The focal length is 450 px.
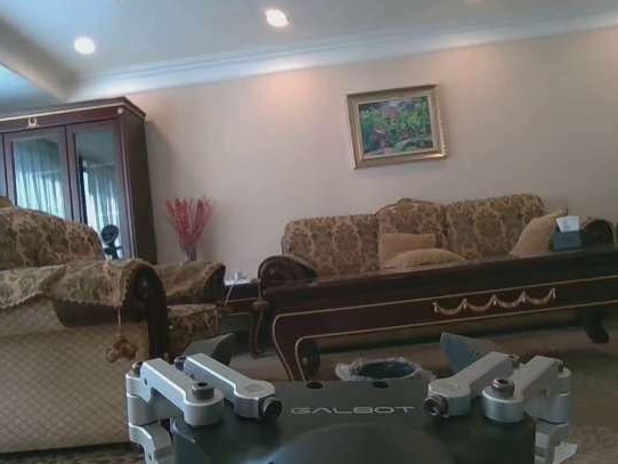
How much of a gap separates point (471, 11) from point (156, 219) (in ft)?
10.361

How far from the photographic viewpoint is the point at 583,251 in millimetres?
1636

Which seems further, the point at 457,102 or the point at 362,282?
the point at 457,102

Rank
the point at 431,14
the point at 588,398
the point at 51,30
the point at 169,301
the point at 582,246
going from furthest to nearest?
the point at 431,14, the point at 51,30, the point at 169,301, the point at 582,246, the point at 588,398

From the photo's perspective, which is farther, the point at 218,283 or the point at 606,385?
the point at 218,283

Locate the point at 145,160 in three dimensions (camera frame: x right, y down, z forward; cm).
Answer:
(-139.6, -61.1, 385.1)

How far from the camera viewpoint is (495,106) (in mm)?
3781

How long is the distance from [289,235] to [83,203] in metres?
1.634

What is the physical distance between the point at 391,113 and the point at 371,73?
401 mm

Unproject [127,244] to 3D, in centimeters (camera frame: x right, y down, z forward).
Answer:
(-140.9, 9.9, 348.9)

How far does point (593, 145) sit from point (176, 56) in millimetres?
3605

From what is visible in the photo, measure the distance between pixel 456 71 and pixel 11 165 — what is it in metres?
3.735

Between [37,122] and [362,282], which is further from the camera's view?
[37,122]

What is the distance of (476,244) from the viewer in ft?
10.994

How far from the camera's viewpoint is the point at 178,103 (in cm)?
396.6

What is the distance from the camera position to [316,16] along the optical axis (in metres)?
3.522

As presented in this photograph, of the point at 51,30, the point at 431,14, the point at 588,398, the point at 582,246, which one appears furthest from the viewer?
the point at 431,14

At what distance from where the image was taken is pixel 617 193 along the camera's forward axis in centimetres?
364.3

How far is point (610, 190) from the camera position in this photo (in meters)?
3.649

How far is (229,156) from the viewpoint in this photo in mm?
3892

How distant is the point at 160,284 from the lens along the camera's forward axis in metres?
1.661

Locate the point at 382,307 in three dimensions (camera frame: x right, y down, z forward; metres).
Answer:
(0.270, 0.277, 1.646)

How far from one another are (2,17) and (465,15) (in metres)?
3.470
